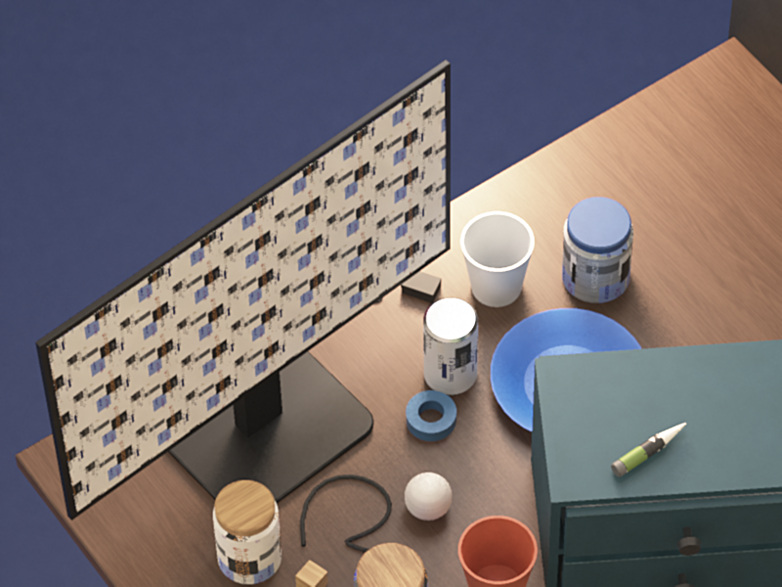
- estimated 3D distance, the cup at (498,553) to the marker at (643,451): 27 cm
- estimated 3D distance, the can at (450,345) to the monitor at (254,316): 28 cm
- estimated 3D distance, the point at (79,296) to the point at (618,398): 161 cm
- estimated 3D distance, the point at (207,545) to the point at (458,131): 158 cm
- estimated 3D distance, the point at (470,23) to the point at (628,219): 150 cm
